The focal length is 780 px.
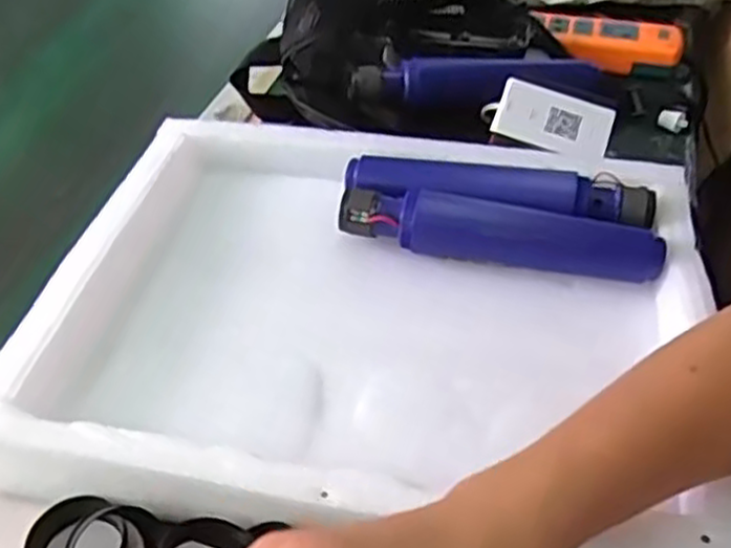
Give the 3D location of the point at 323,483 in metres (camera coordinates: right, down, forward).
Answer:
(-0.018, 0.091, 0.339)

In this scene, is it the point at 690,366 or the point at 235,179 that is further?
the point at 235,179

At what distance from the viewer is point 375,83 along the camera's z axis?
585 mm

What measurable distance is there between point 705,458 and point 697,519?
0.03 meters

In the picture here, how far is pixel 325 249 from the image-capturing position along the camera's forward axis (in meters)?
0.49

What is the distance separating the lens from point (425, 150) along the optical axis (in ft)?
1.73

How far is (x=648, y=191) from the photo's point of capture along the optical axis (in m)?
0.50

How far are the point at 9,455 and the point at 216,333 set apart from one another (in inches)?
5.15

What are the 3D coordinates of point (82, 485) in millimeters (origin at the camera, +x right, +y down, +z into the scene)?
(-130, 98, 356)

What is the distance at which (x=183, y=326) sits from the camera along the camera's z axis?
0.44 meters

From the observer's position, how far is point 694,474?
1.061ft

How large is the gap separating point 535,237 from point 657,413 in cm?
17.2

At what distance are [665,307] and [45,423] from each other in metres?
0.33

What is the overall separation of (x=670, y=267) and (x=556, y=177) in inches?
3.50

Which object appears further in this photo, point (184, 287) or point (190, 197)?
point (190, 197)

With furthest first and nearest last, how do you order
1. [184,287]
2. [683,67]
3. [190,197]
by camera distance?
[683,67]
[190,197]
[184,287]

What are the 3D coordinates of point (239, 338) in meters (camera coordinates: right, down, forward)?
(-0.071, 0.037, 0.441)

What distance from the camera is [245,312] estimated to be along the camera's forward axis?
456 millimetres

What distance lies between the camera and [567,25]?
0.71 meters

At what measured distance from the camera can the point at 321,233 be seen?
19.93 inches

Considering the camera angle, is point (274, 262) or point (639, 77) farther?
point (639, 77)

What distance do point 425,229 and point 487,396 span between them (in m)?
0.11

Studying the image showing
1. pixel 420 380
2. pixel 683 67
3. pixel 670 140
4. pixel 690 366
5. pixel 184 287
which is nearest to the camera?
pixel 690 366
